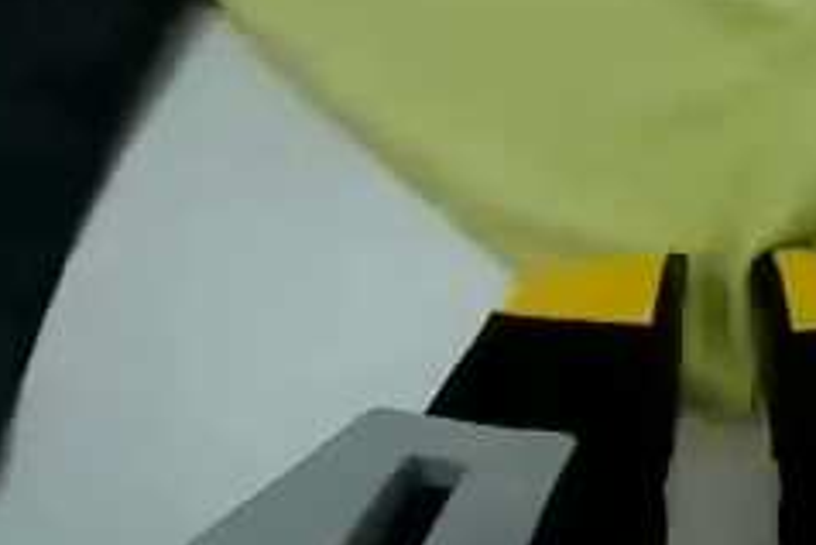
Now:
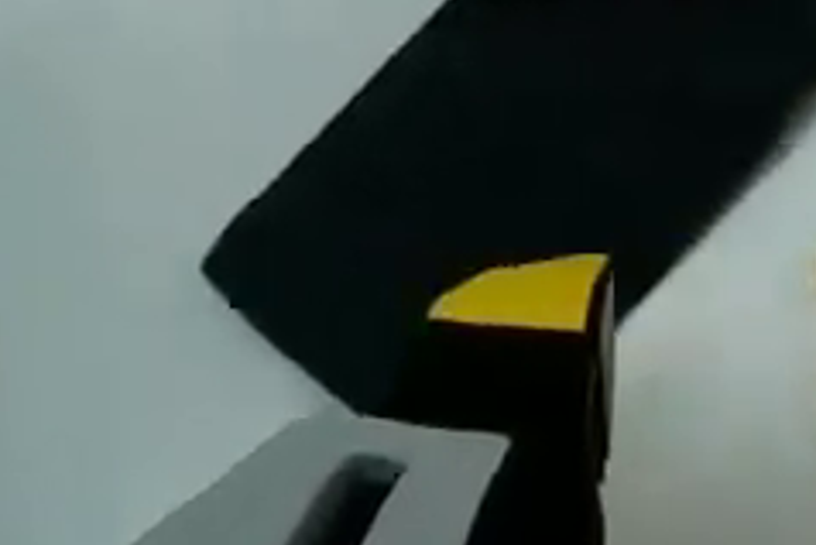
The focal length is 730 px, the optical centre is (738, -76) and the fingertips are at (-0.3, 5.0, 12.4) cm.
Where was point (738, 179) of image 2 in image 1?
[112, 138]
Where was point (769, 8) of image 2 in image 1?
out of view
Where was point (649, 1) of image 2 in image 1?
out of view
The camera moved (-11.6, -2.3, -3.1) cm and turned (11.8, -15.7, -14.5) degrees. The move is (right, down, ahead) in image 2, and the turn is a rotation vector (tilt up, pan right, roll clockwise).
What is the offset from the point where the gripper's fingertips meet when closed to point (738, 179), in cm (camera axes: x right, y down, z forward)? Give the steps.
In image 1: (112, 138)
Lens distortion: too large to triangulate
Estimated depth ≈ 17.3 cm
Right of the camera ≈ 0.0 cm
Down from the camera ≈ 6.3 cm
From the fingertips = (right, down, depth) - fingertips = (0.0, 6.3, 17.3) - (-0.3, 5.0, 12.4) = (0.3, 1.3, 4.9) cm
Would the fingertips close on that exact spot? no
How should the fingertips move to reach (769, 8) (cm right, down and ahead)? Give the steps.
In image 1: out of view, so can't triangulate
Estimated depth ≈ 20.3 cm
Right of the camera = (x - centre x) * depth / focal length = (769 - 738) * 20.3 / 730 = 0.9 cm
Down from the camera = (y - centre y) * depth / focal length = (8 - (-76)) * 20.3 / 730 = 2.3 cm
From the fingertips = (right, down, depth) - fingertips = (0.9, 2.3, 20.3) - (-0.3, 5.0, 12.4) = (1.2, -2.7, 7.9) cm
Would the fingertips close on that exact spot? no
